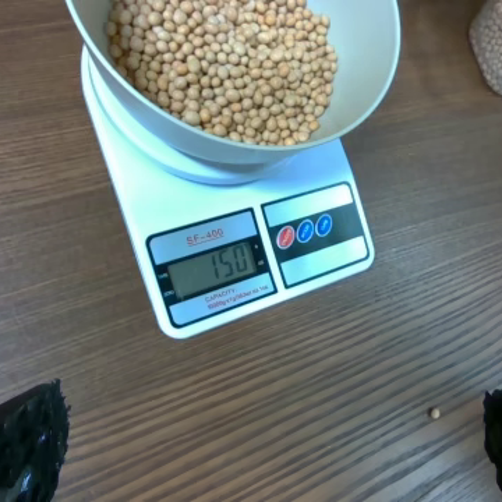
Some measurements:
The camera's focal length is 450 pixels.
- How much does the wrist need to advance for the fingertips to be even with the bowl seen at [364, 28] (cm)?
- approx. 22 cm
- What planar move lines the claw up with the bowl, no forward motion (cm)?
- 4 cm right; 7 cm up
- In this image, is the scale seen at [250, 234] less than 30 cm from the tips of the fingers? (Y/N)
- Y
